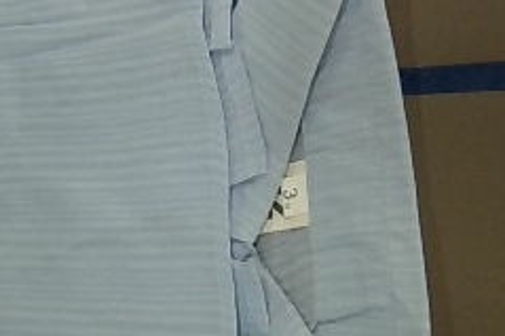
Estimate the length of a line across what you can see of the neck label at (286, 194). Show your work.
Actual size ≈ 2.2 cm
Opposite edges: (286, 172), (286, 231)
Size in the image = 231 − 172 = 59 px
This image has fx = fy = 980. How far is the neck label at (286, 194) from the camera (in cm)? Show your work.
Depth = focal length × actual size ÷ size in the image = 980 × 2.2 ÷ 59 = 36.5 cm
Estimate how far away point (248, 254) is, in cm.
37.3
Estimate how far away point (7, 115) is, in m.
0.446
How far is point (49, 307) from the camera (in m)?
0.426
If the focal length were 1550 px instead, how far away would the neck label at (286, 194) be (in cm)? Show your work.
Depth = focal length × actual size ÷ size in the image = 1550 × 2.2 ÷ 59 = 57.8 cm
